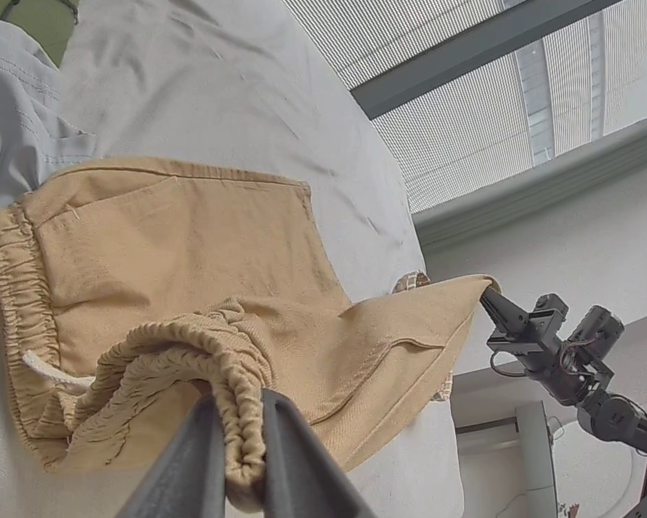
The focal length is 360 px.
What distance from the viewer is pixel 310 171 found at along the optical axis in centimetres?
61.3

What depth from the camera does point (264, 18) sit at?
706 millimetres

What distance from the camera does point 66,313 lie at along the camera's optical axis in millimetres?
163

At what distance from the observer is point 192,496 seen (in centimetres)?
5.7

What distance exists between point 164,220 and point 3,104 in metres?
0.15

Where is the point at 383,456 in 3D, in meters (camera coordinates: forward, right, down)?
(0.556, 0.107, 0.315)

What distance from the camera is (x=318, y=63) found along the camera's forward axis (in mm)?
1034

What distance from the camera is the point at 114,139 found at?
25.1 cm

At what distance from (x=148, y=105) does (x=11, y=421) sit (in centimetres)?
29.4

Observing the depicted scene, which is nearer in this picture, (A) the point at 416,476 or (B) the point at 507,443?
(A) the point at 416,476

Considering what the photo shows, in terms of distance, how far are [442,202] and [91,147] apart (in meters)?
2.01

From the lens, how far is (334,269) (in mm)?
590

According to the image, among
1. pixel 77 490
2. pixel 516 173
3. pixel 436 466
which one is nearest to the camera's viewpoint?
pixel 77 490

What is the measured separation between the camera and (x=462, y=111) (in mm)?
1517

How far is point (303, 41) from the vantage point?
0.97 meters

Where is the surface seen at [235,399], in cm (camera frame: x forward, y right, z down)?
(8.3, -2.0, 3.4)

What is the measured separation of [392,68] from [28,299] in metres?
1.55

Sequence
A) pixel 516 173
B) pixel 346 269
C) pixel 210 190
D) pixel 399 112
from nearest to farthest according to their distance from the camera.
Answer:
1. pixel 210 190
2. pixel 346 269
3. pixel 399 112
4. pixel 516 173

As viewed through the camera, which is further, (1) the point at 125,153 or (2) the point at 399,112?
(2) the point at 399,112

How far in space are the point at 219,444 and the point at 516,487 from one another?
2.79 metres

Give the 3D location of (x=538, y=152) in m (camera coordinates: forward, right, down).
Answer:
(1.781, 1.170, -0.519)

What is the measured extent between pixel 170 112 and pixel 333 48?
3.777ft

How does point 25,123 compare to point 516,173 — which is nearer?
point 25,123
